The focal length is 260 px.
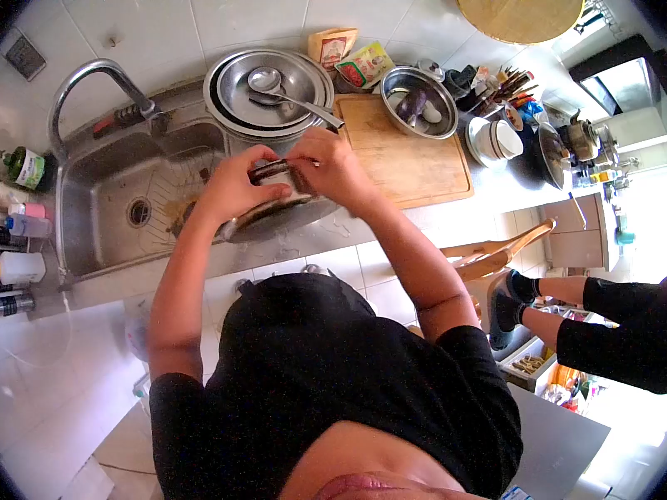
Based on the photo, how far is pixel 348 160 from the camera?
0.922 feet

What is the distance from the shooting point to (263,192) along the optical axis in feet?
0.998

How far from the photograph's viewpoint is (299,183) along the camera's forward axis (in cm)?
36.2

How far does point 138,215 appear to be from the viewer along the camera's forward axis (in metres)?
0.650

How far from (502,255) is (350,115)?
1.954 feet

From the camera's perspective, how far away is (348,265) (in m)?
1.447

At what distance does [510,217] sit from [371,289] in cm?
142.3

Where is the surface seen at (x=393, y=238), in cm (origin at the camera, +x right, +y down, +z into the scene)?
(7.7, -1.4, 32.4)

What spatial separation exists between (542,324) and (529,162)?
756mm

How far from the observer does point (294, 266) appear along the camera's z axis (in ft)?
4.587

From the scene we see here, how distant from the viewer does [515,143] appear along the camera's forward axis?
25.42 inches

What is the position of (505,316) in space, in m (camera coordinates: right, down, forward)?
(0.711, 0.268, 0.853)

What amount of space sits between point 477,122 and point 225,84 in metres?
0.774

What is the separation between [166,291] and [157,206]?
0.572 meters

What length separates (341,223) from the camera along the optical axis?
0.621 metres

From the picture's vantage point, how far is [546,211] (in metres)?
1.858

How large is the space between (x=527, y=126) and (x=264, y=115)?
1129 millimetres

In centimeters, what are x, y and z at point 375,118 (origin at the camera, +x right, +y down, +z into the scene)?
(11.0, -34.5, 60.0)
